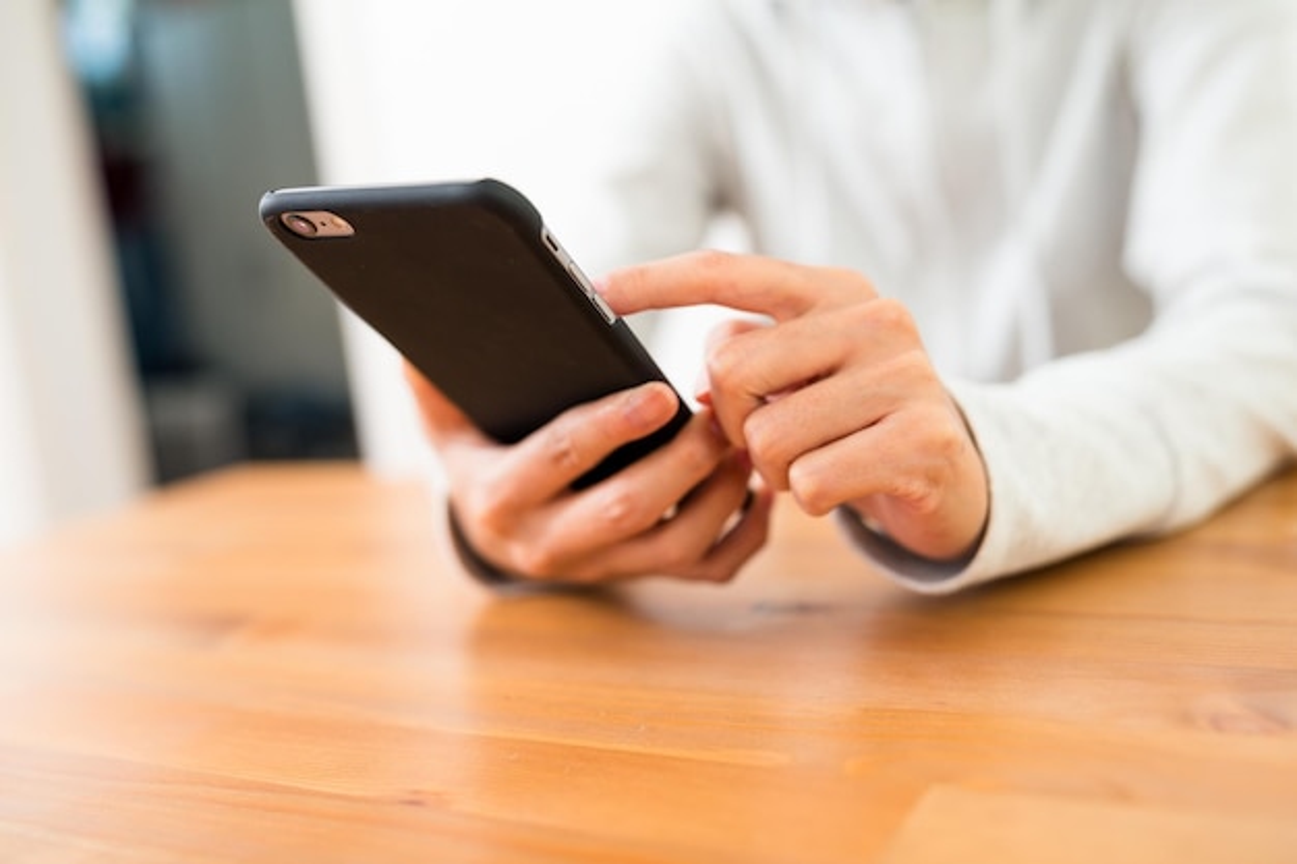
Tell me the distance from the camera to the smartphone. 19.5 in
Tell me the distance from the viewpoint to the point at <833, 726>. 18.0 in
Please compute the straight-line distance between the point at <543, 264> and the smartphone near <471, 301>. 1.4 in
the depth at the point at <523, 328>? 19.8 in
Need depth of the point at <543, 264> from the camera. 18.5 in
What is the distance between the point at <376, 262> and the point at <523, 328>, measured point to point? 1.8 in
